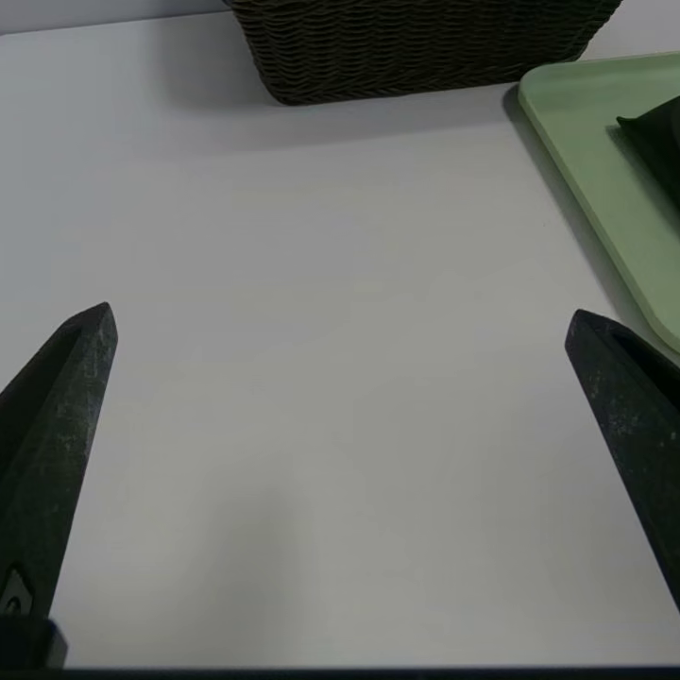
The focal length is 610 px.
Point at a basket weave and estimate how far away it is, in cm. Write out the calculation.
Position in the image: (336, 48)
Edges: (251, 51), (582, 51)
Size in the image = 582 − 251 = 331 px
True size ≈ 23.7 cm
Depth = focal length × true size ÷ size in the image = 610 × 23.7 ÷ 331 = 43.7 cm
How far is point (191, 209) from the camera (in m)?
0.381
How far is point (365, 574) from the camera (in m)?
0.243
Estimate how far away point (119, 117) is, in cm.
44.9
